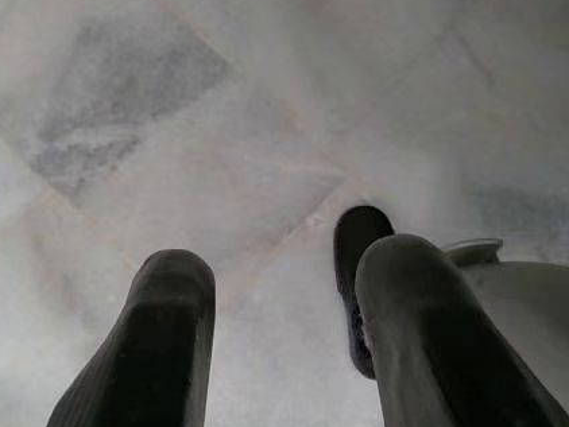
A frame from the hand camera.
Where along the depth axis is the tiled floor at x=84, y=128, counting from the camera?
629 mm
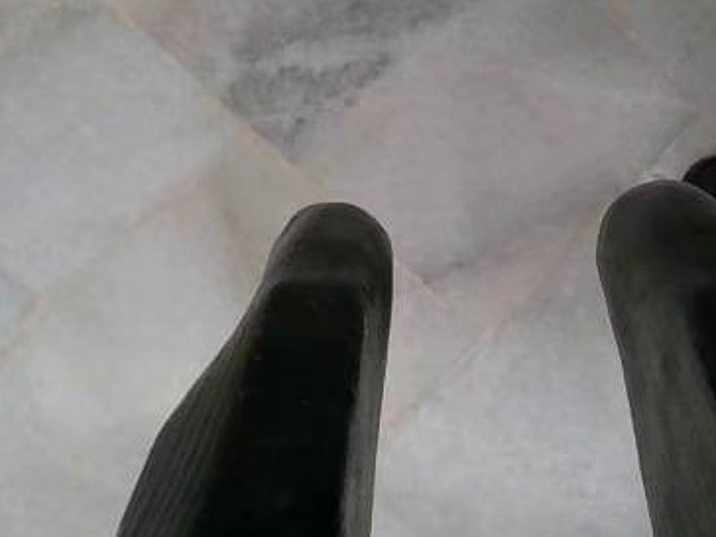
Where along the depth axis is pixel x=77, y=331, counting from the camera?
691 mm
